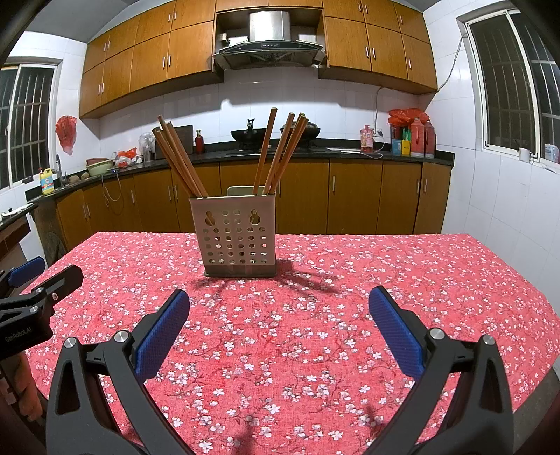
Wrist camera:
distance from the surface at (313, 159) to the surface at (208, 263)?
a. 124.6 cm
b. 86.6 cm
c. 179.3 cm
a
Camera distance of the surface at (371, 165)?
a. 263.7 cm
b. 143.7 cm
b
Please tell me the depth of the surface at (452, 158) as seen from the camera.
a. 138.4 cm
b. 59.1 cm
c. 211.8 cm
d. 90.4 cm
a
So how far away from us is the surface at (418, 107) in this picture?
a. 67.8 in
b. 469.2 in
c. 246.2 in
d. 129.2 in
a
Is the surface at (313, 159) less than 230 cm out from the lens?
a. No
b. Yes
b
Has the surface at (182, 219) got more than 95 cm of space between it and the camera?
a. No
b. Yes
b
